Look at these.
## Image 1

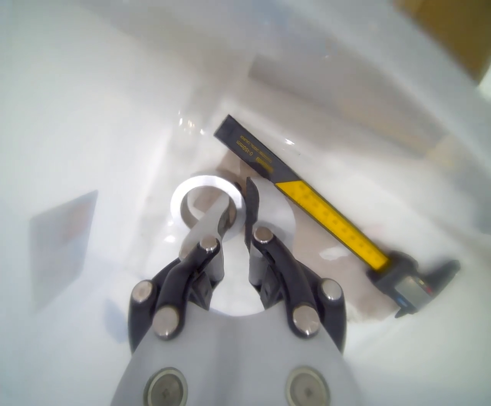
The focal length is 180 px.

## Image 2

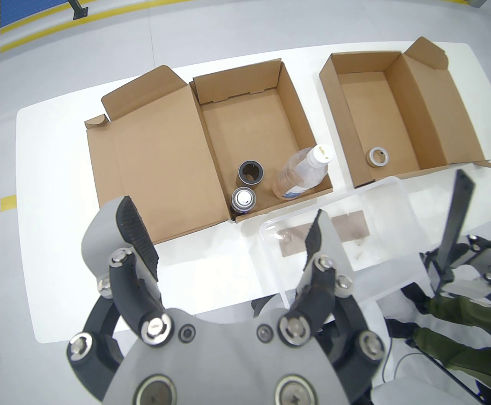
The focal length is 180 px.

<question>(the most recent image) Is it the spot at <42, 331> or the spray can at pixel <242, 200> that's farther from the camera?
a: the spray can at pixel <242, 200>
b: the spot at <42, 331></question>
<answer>b</answer>
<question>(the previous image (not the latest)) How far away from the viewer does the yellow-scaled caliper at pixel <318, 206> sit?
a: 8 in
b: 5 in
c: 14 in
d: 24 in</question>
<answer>b</answer>
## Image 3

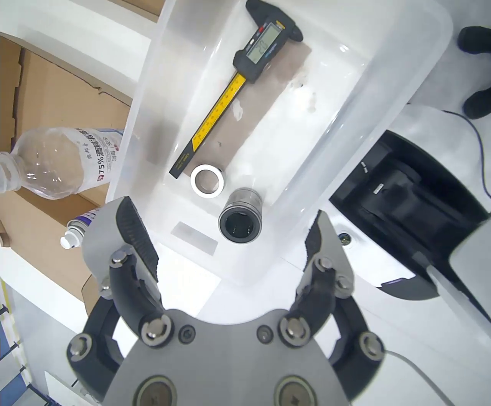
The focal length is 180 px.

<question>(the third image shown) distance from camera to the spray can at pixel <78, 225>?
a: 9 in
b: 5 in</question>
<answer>a</answer>
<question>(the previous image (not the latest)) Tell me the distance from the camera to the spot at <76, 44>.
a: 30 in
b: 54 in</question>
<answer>b</answer>
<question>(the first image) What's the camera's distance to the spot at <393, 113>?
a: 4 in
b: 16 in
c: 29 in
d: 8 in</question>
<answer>a</answer>
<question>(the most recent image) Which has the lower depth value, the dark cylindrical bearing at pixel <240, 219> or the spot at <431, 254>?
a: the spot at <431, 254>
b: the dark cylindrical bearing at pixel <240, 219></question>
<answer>b</answer>
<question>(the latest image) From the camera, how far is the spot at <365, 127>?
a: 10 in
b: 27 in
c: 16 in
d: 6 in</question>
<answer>d</answer>
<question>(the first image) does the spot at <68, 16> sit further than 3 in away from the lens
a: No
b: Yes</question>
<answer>b</answer>
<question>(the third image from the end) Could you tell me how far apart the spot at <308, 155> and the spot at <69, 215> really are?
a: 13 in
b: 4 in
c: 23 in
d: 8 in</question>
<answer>d</answer>
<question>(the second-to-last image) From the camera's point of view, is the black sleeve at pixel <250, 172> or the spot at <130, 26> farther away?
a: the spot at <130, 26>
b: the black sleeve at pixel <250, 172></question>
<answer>a</answer>
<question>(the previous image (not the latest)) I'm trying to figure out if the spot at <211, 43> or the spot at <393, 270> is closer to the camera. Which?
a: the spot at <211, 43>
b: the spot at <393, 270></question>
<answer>b</answer>
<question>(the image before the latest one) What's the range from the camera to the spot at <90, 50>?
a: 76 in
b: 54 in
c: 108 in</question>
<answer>b</answer>
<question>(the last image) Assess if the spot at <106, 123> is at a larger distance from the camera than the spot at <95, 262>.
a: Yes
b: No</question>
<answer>a</answer>
